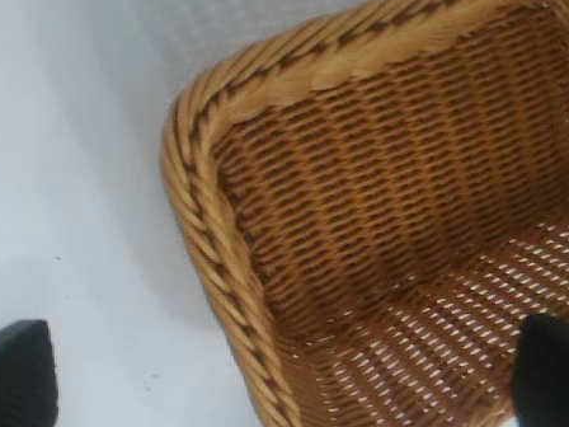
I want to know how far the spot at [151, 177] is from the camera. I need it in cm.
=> 29.7 cm or so.
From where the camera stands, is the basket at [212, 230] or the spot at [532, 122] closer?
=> It's the basket at [212, 230].
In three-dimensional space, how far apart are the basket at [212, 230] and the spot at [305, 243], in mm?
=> Estimated: 108 mm.
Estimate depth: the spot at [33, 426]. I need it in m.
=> About 0.113 m.
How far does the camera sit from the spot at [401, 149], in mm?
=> 330 mm, roughly.
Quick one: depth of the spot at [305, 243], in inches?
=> 12.5 in, roughly.
